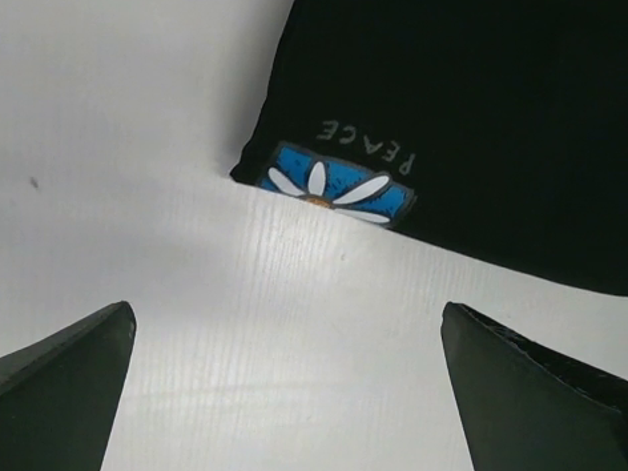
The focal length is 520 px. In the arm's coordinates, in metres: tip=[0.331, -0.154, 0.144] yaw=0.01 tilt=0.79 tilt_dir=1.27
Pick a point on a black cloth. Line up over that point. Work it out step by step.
Black cloth: pixel (518, 72)
Where the gripper would land: (208, 255)
Gap right in the picture ≈ 0.154 m
Gap up in the picture ≈ 0.092 m
Picture right, in the arm's axes = (cos(yaw), sin(yaw)) = (cos(0.01), sin(0.01)) = (1.000, 0.010)
Picture up, in the arm's axes = (-sin(yaw), cos(yaw)) = (-0.010, 1.000)
Move = gap right · picture right + gap up · picture up = 0.154 · (1.000, 0.010) + 0.092 · (-0.010, 1.000) = (0.153, 0.094) m
Target = tip + move = (0.331, -0.154) + (0.153, 0.094) = (0.484, -0.060) m
Length of the move = √(0.153² + 0.094²) = 0.180 m
Lined up before moving (within 0.02 m)? 0.180 ≥ 0.02, so no
